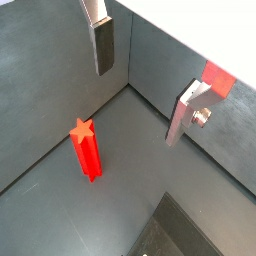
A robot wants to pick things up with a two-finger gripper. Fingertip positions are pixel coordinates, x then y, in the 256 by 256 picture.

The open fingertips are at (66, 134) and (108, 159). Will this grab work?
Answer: Yes

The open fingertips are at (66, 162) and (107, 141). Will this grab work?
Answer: Yes

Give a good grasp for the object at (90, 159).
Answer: [[68, 154], [103, 138]]

